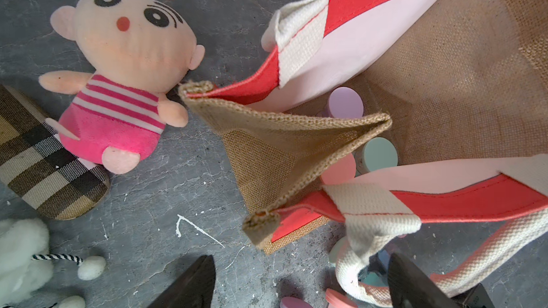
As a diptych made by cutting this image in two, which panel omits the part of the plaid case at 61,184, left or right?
Right
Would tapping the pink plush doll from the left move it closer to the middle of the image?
Yes
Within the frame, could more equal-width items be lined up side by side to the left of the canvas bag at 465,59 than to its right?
Yes
